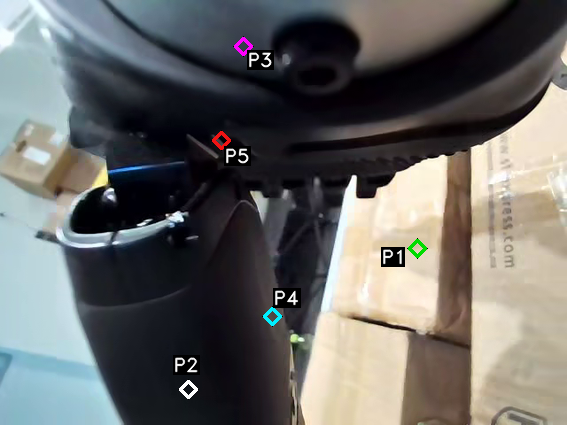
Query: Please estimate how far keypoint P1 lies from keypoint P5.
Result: Approximately 15.8 cm
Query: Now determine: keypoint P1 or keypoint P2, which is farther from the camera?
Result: Keypoint P1
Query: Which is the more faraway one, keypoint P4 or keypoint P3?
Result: Keypoint P4
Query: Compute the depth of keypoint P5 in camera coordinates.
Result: Approximately 6.4 cm
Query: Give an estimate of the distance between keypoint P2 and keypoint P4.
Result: Approximately 2.6 cm
